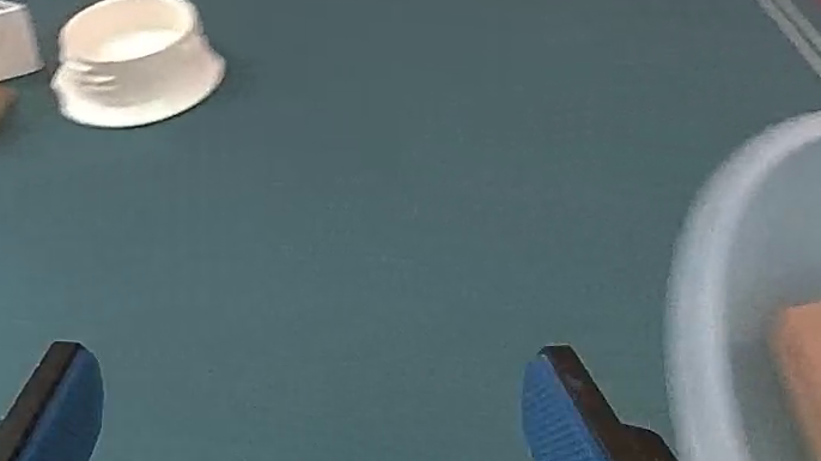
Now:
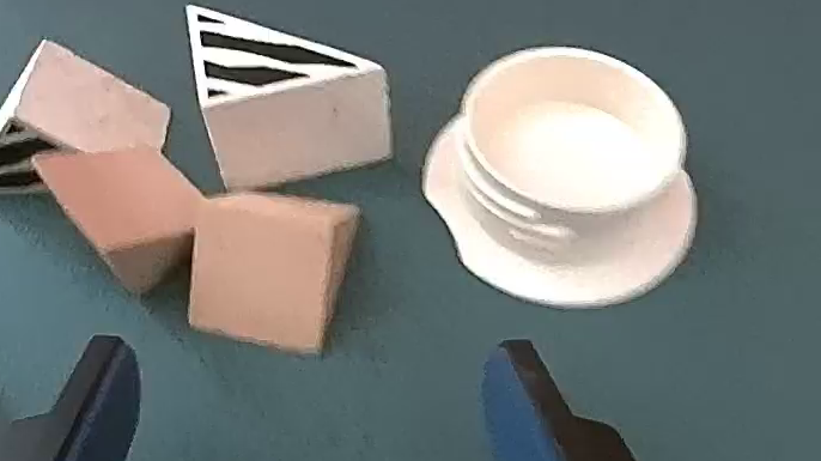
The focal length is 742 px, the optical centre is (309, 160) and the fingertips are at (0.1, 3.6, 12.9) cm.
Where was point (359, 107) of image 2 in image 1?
[15, 33]
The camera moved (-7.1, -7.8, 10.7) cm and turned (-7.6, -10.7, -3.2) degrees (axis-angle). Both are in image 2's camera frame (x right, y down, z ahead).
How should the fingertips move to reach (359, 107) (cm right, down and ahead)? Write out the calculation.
Same point in image 1: (15, 33)
Lens distortion: too large to triangulate
Depth by eye ≈ 16.9 cm
Right of the camera = (x - centre x) × depth / focal length = (359 - 309) × 16.9 / 742 = 1.1 cm
Down from the camera = (y - centre y) × depth / focal length = (107 - 160) × 16.9 / 742 = -1.2 cm
From the fingertips = (right, down, depth) - fingertips = (1.1, -1.2, 16.9) - (0.1, 3.6, 12.9) = (1.0, -4.8, 4.0) cm
Would closing now pinch that exact spot? no
